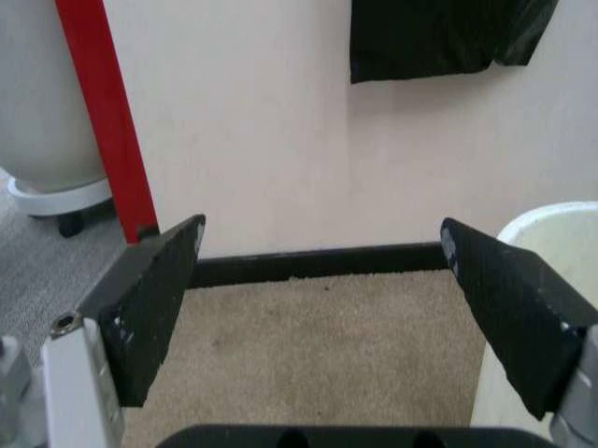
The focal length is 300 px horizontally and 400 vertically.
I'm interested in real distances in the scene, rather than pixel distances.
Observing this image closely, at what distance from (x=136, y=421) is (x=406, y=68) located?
57.5 cm

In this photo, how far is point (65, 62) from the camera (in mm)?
675

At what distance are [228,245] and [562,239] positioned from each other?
1.749ft

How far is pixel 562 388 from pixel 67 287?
855 millimetres

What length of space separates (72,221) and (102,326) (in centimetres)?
96.3

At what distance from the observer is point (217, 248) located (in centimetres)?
64.1

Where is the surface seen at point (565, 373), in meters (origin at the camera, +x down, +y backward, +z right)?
(0.027, -0.074, 0.066)

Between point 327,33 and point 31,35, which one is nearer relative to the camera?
point 327,33

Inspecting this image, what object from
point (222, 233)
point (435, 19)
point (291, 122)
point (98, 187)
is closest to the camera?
point (435, 19)

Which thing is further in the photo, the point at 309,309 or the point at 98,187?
the point at 98,187

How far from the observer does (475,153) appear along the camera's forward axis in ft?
1.842

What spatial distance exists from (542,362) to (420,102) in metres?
0.508

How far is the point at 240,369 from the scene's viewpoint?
51.7 cm

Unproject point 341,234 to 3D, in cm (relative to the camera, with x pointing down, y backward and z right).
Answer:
(1.4, -63.1, 9.2)

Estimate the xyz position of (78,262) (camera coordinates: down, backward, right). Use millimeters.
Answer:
(70, -754, -552)

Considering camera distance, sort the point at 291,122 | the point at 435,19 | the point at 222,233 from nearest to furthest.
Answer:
the point at 435,19 → the point at 291,122 → the point at 222,233

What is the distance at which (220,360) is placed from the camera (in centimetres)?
53.1

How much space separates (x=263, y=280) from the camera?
2.165ft

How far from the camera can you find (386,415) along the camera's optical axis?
450mm

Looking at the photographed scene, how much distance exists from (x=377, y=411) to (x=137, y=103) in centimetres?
54.8

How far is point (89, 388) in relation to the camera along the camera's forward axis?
0.061 metres

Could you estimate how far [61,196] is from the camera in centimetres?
79.4
